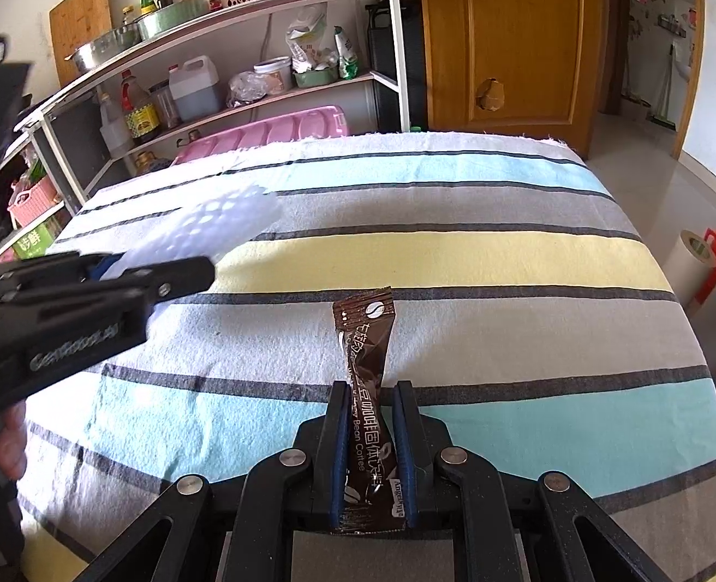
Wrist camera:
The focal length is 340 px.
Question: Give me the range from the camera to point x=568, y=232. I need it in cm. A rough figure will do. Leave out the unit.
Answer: 18

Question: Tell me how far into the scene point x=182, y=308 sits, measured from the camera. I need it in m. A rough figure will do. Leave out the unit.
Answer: 0.17

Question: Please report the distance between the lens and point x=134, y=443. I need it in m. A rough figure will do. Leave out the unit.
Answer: 0.12

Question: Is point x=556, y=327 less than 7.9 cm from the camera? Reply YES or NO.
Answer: NO

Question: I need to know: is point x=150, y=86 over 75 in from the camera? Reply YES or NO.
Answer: NO

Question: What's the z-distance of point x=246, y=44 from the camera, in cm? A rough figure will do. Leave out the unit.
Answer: 92

